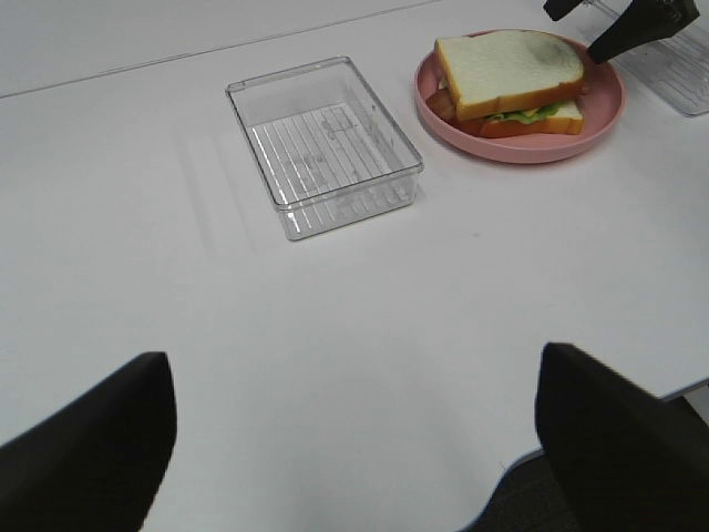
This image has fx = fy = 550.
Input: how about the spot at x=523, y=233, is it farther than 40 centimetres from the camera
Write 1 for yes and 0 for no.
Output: 1
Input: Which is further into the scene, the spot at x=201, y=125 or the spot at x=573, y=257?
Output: The spot at x=201, y=125
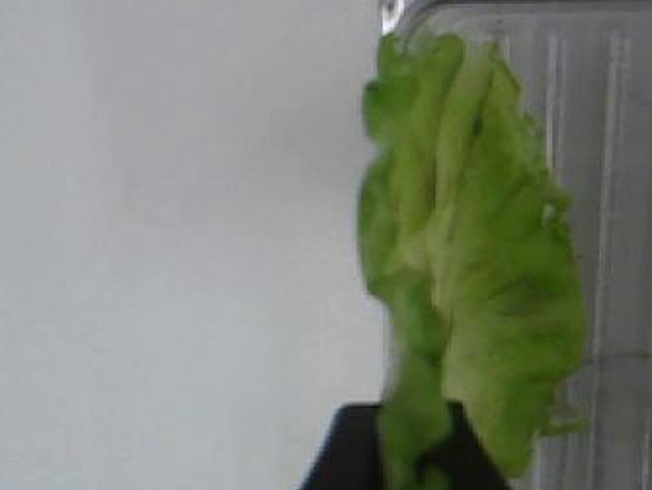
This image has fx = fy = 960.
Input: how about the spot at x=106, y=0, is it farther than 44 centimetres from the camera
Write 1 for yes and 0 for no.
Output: 0
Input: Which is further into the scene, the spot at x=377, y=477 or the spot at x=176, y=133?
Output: The spot at x=176, y=133
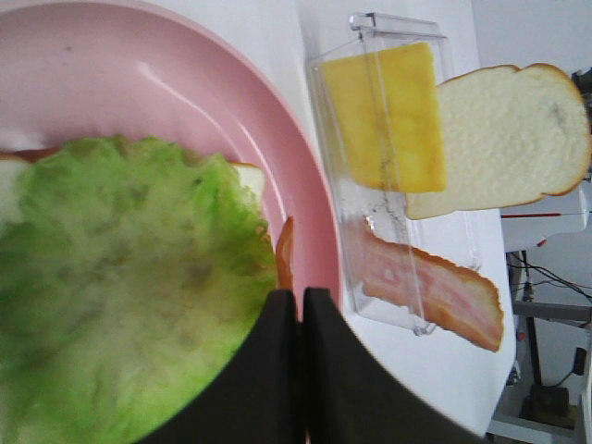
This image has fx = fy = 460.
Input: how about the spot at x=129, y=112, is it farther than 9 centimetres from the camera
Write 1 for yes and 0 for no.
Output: 1
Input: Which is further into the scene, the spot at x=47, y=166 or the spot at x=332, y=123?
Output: The spot at x=332, y=123
